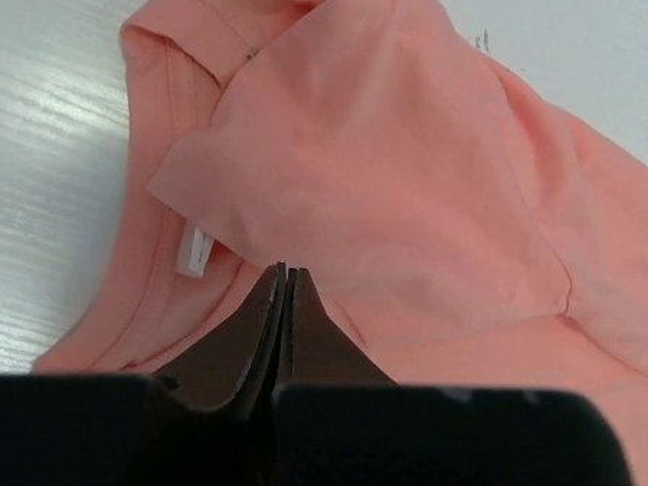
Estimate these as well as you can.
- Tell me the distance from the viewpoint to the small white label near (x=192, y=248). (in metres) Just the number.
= 0.242
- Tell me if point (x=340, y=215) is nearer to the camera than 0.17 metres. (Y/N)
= N
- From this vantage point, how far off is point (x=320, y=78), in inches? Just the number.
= 8.9
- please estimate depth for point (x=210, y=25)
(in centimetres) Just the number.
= 22.8
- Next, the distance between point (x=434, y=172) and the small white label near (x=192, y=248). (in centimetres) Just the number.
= 11.2
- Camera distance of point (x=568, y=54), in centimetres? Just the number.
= 30.5
